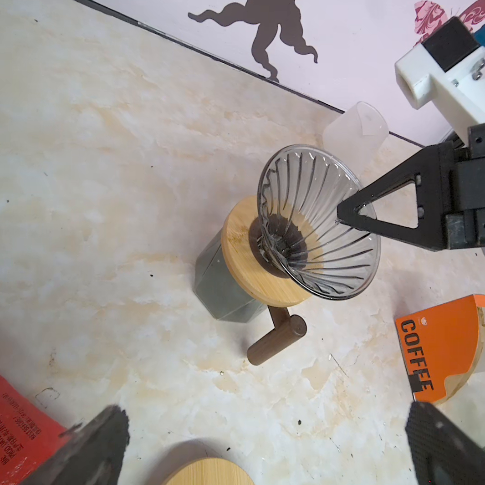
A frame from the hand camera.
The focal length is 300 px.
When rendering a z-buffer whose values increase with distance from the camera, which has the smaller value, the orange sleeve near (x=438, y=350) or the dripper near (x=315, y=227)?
the dripper
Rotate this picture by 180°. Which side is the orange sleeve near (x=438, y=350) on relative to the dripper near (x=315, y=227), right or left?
left
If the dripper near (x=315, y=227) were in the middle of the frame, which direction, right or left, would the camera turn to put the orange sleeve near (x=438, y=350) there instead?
right
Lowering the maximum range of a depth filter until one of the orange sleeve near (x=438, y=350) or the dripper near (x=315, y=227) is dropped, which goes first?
the orange sleeve
